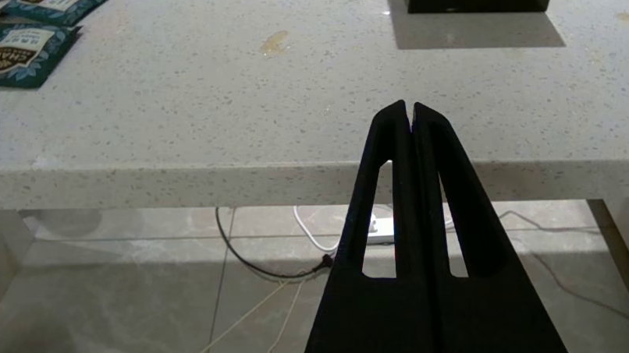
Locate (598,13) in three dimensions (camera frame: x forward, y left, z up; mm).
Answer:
(451, -279, 160)

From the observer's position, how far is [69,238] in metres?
1.468

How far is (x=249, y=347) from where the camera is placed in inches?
47.64

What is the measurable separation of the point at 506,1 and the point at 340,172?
0.862ft

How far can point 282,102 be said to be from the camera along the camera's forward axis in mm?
378

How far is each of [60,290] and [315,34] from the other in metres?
1.187

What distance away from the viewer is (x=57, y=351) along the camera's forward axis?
1.239 meters

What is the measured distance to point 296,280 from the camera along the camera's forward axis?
1321 mm

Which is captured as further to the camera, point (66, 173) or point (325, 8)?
point (325, 8)

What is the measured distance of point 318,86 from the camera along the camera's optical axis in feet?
1.281

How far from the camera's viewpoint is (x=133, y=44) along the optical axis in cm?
44.4

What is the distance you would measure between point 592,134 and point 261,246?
3.725ft

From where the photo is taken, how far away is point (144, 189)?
0.351m

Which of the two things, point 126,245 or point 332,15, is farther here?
point 126,245

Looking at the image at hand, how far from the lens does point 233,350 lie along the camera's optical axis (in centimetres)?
120.8

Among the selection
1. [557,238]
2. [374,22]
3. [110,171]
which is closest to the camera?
[110,171]

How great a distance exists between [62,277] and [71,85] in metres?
1.130

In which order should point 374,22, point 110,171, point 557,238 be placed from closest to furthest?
point 110,171 → point 374,22 → point 557,238

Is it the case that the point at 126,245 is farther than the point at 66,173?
Yes

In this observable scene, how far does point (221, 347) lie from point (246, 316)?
0.299 feet

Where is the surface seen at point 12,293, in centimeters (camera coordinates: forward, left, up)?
(135.6, 75.7, -29.4)

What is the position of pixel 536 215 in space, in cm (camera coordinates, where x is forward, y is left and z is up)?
(137.5, -63.9, -11.2)

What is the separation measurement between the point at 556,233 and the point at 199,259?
982 millimetres
